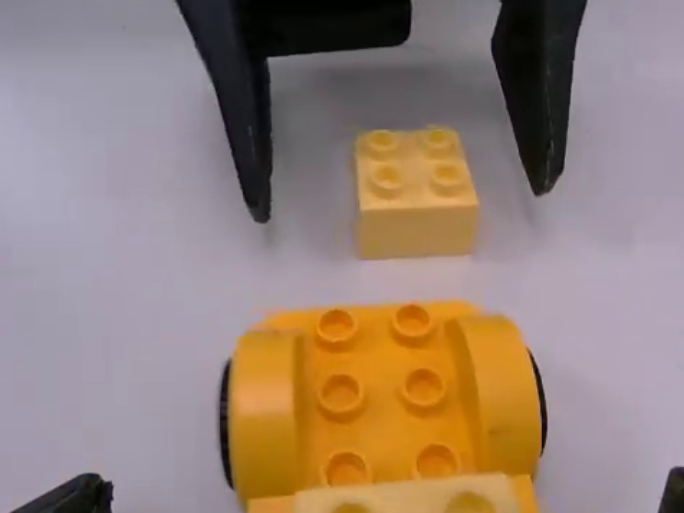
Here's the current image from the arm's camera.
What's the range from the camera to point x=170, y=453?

about 0.126m

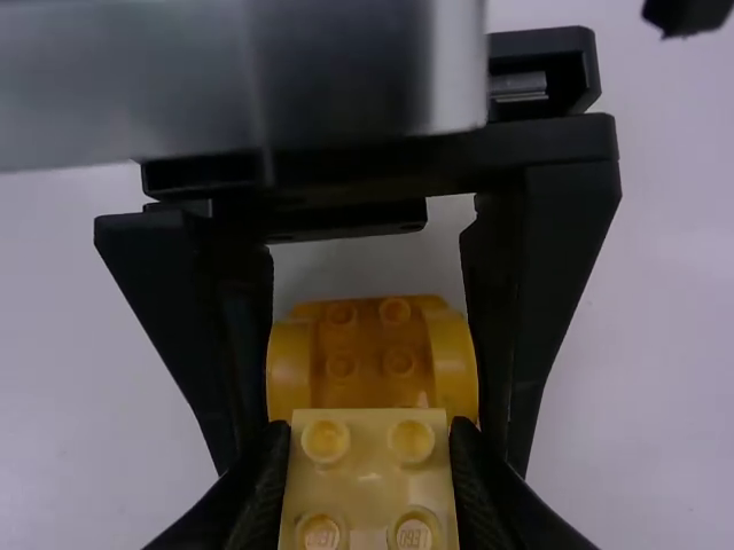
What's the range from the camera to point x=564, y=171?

about 0.083m

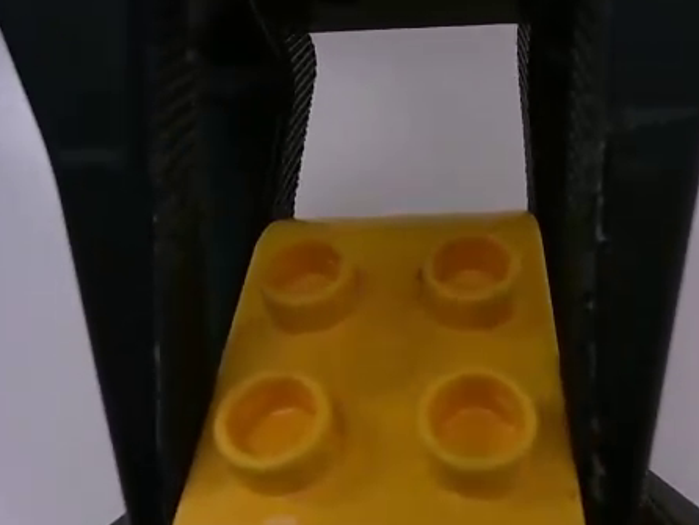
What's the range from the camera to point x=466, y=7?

about 0.100m

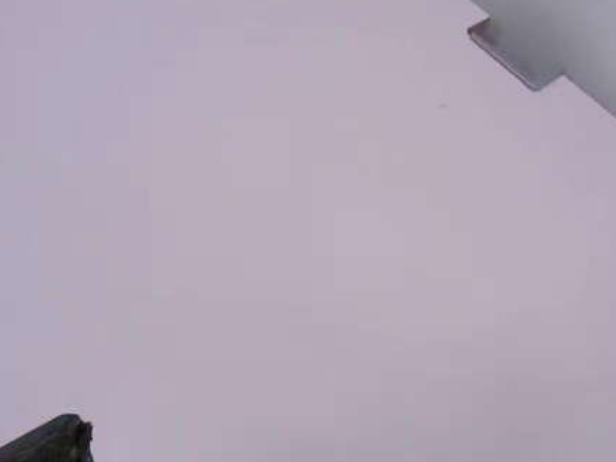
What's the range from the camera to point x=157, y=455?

about 0.225m

